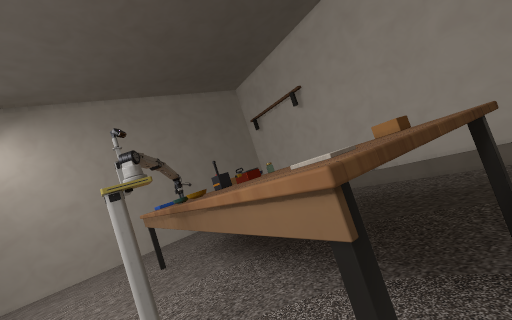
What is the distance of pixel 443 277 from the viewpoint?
126.0 centimetres

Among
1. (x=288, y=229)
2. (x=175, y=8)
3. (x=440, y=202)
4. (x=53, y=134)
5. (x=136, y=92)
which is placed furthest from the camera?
(x=136, y=92)

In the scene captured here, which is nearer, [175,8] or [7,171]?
[175,8]

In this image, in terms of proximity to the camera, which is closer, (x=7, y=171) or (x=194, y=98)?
(x=7, y=171)

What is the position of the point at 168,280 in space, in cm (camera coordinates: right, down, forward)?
(-100.2, 138.0, 272.7)

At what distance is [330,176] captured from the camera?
0.492 meters

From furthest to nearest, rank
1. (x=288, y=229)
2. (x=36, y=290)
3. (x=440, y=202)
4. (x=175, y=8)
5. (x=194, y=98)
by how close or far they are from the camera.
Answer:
(x=194, y=98)
(x=36, y=290)
(x=175, y=8)
(x=440, y=202)
(x=288, y=229)

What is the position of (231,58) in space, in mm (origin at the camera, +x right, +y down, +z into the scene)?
(-534, -2213, 5190)

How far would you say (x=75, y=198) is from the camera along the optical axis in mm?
4530

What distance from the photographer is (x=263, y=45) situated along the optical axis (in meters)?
5.095

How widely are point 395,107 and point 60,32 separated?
4808 mm

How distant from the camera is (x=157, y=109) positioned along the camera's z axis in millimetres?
5723

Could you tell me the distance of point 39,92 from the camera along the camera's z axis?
13.710 feet

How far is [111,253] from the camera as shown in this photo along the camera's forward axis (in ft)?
15.180

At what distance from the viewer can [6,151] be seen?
4180 millimetres

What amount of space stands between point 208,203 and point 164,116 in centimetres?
525.4

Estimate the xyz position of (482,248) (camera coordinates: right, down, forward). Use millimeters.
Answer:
(1327, 519, 1395)

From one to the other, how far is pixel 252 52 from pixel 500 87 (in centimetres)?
411.2

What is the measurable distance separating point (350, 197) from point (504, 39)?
3.508m

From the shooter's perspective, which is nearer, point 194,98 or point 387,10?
point 387,10

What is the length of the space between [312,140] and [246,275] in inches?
140.83

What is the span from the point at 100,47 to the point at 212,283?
146.66 inches

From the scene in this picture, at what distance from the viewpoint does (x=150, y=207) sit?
16.943 feet
